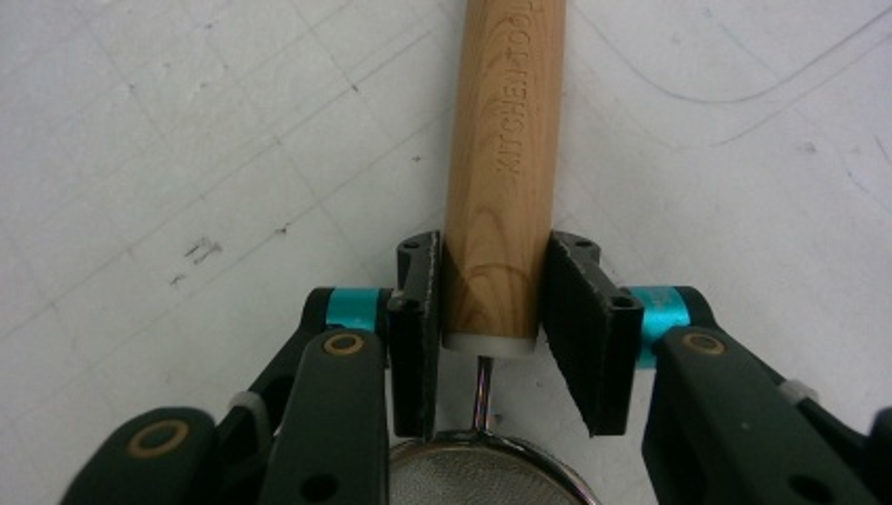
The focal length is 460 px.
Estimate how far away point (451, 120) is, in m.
0.112
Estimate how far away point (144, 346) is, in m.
0.112
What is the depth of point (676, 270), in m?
0.105
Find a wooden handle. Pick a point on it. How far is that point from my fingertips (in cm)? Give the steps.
Where the fingertips would meet: at (481, 278), depth ≈ 11.2 cm
Wooden handle: at (512, 49), depth ≈ 8.9 cm
Ahead = object depth - fingertip depth = 8.9 - 11.2 = -2.3 cm
Right of the fingertips ≈ 0.4 cm
Down from the fingertips ≈ -4.6 cm
Straight-line distance = √(ahead² + right² + down²) = √((-2.3)² + 0.4² + (-4.6)²) = 5.2 cm
